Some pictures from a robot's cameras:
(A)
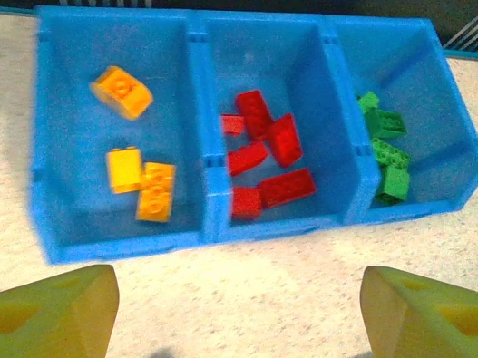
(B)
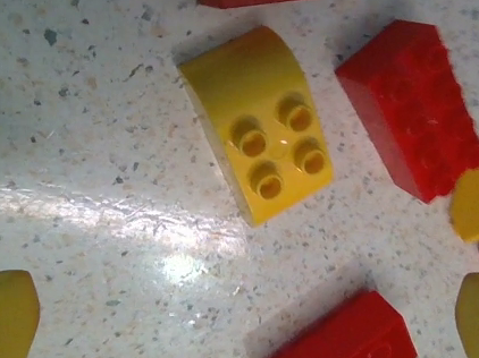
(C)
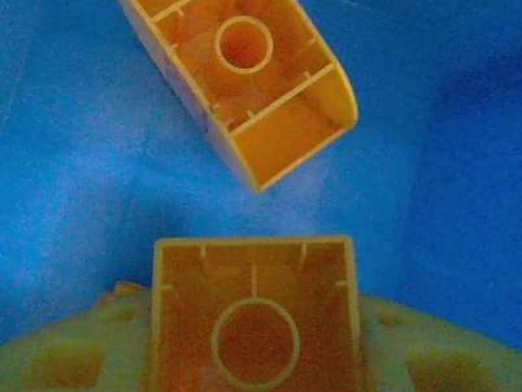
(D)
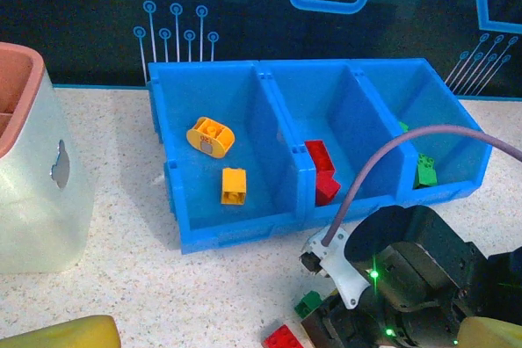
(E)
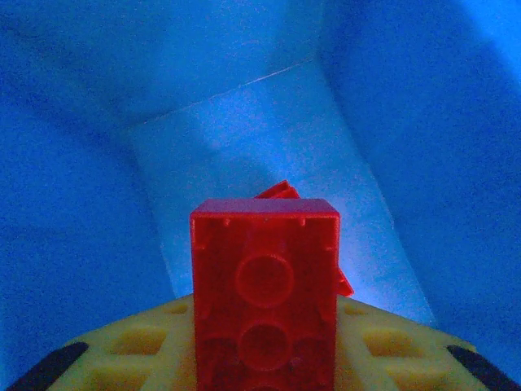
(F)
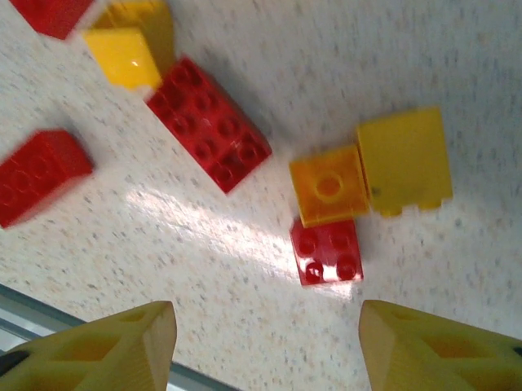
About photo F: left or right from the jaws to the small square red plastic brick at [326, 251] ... Right.
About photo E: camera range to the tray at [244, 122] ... 19 cm.
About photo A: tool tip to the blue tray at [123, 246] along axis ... 19 cm.
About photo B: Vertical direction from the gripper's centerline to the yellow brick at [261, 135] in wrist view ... Up.
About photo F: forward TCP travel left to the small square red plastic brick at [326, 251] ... 6 cm.
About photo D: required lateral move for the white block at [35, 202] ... Left.
